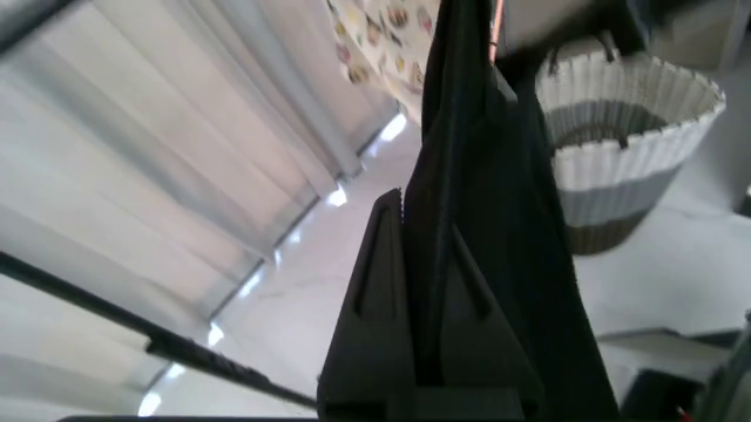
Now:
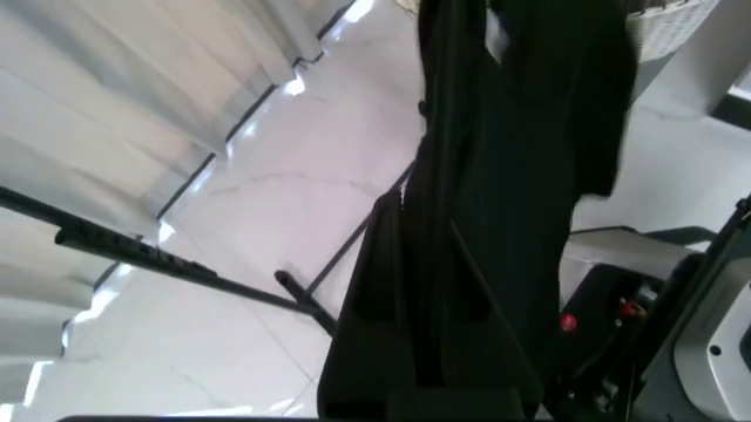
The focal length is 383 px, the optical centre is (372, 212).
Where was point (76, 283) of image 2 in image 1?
[131, 390]
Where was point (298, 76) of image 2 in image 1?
[340, 188]
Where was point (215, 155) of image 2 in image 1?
[264, 260]
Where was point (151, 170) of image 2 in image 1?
[209, 277]
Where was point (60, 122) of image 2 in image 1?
[139, 238]
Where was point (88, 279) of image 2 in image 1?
[140, 384]
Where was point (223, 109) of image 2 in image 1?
[274, 220]
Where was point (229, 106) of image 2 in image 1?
[279, 217]
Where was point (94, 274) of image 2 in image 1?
[145, 379]
